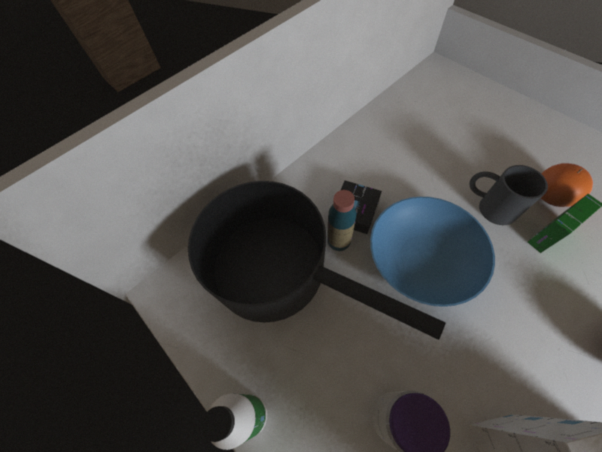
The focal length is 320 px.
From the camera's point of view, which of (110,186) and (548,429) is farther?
(110,186)

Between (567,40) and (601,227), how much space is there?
2275 mm

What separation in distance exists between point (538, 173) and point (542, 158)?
0.162m

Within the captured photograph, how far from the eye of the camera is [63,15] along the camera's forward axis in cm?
185.5

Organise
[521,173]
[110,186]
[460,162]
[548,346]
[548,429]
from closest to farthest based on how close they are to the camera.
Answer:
[548,429] < [110,186] < [548,346] < [521,173] < [460,162]

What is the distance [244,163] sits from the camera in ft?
1.819

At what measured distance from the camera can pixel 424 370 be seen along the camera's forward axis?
466 millimetres

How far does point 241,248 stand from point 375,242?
235mm

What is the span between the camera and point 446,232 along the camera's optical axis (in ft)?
1.834

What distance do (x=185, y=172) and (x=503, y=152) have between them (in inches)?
24.27

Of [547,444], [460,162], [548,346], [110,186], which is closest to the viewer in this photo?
[547,444]

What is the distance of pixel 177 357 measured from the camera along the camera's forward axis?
493mm

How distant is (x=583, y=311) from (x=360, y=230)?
0.363 m

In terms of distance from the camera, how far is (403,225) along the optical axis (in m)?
0.569

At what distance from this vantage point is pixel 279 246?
0.570 metres

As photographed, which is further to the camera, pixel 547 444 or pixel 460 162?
pixel 460 162

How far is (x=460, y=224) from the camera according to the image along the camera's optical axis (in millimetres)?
548

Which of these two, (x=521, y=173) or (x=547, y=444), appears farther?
(x=521, y=173)

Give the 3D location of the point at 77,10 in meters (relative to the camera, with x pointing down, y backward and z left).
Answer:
(-1.216, -1.794, 1.263)

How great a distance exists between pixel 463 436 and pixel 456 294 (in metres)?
0.190

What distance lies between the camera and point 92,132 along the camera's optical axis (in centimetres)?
34.6

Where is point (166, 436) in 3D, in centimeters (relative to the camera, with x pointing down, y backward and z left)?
(81.5, -122.9, 52.1)

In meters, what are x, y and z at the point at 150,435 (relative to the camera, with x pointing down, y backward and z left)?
(0.815, -1.233, 0.584)
